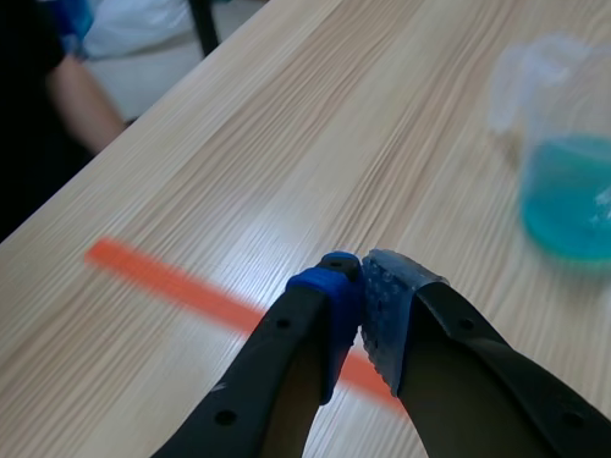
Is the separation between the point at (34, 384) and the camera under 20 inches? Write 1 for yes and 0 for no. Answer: 1
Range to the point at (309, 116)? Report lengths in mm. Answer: around 385 millimeters
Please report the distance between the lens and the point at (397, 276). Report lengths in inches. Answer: around 3.7 inches
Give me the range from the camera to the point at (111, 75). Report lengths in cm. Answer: around 194.3 centimeters
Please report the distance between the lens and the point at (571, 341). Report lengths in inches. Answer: around 9.6 inches
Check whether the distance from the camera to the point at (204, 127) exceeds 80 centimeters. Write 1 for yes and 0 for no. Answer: 0
